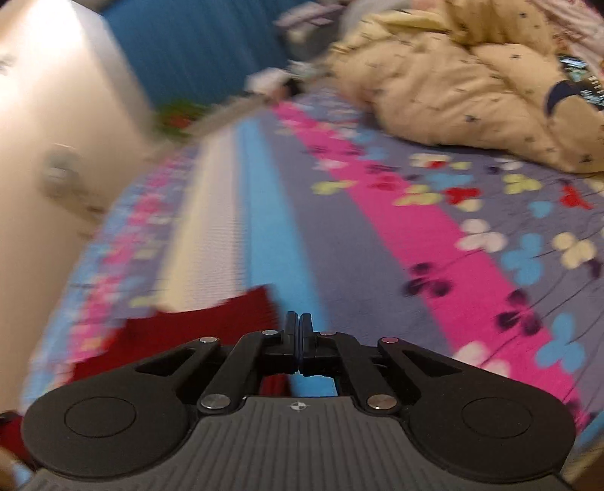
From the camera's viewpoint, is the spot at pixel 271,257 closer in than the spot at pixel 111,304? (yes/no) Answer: yes
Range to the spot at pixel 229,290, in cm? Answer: 44.9cm
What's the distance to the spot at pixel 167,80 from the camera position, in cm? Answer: 205.9cm
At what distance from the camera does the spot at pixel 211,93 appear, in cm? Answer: 223.9cm
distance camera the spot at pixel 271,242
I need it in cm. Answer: 50.6cm
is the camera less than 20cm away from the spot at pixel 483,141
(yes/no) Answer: no
